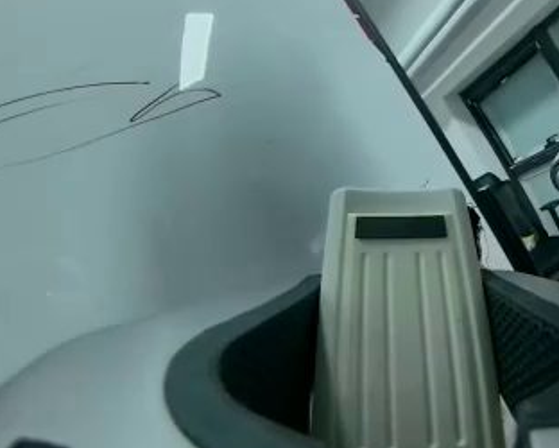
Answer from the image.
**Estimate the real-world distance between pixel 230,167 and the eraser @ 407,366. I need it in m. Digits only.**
0.22

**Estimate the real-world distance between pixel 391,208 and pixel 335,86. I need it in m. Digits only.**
0.27

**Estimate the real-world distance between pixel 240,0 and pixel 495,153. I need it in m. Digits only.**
2.46

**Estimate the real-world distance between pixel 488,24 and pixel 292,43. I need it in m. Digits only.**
1.96

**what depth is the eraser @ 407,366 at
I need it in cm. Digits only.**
7

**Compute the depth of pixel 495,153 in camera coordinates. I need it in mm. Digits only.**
1803

